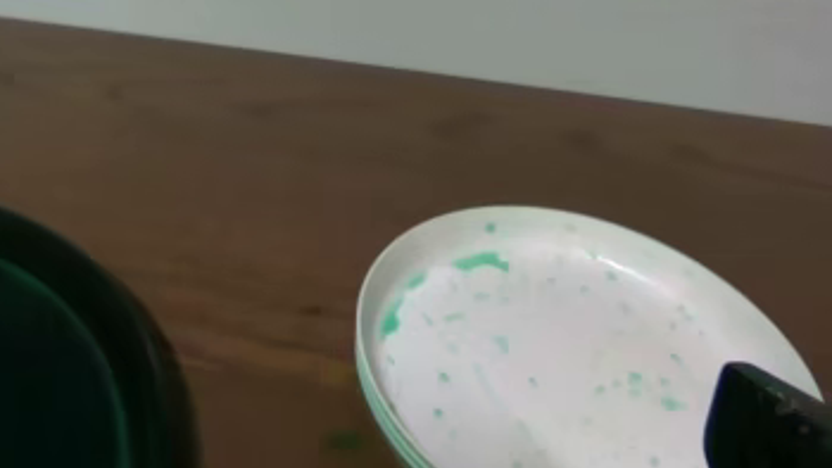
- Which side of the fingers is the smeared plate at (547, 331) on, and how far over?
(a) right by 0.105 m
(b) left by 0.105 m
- a
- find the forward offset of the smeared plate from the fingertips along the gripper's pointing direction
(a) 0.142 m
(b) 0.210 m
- b
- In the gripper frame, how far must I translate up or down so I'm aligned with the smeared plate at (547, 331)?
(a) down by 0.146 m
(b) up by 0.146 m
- a
